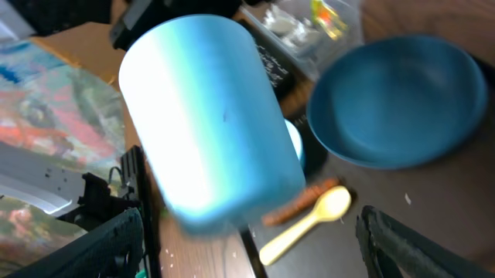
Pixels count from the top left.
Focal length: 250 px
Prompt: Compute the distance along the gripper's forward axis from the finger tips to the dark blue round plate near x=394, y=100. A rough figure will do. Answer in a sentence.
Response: Ignoring sideways offset, the dark blue round plate near x=394, y=100 is ahead of the fingertips along the approach axis by 11 in.

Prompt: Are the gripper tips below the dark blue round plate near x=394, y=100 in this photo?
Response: Yes.

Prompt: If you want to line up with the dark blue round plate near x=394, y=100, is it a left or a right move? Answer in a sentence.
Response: To grasp the dark blue round plate near x=394, y=100, the jaws have to slide right.

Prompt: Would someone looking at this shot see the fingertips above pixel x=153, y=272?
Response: Yes.

